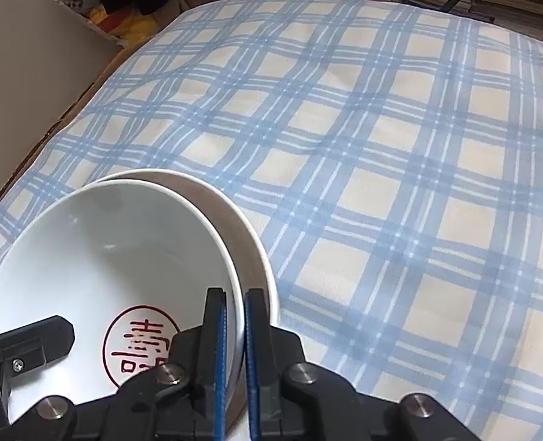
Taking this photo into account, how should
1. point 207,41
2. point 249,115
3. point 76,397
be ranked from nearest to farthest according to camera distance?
point 76,397, point 249,115, point 207,41

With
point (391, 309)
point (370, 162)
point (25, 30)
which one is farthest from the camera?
point (25, 30)

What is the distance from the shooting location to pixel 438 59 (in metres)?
0.249

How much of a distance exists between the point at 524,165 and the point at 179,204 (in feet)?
0.642

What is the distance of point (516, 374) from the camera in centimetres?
13.5

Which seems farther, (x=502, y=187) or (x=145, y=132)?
(x=145, y=132)

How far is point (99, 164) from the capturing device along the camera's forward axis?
11.22 inches

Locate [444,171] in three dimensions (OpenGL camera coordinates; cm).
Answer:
(10.1, 2.7, -20.1)

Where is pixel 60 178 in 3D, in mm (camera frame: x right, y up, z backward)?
(-186, 36, -296)

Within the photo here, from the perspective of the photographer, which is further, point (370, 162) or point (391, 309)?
point (370, 162)

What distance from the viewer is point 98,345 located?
15.3cm

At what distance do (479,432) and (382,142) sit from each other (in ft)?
0.561

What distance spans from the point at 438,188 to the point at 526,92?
0.382ft

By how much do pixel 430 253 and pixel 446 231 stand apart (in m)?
0.016

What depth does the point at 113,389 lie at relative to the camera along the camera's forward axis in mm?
145

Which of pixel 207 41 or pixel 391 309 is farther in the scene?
pixel 207 41

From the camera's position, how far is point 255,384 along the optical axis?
8.2cm

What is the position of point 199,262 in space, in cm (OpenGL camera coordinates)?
(-2.7, -1.6, -14.1)

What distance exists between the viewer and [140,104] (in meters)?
0.314

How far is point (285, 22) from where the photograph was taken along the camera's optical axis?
32.6 cm

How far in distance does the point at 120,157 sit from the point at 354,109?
17.9 cm

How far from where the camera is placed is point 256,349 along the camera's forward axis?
3.66 inches

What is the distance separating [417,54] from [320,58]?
0.080m
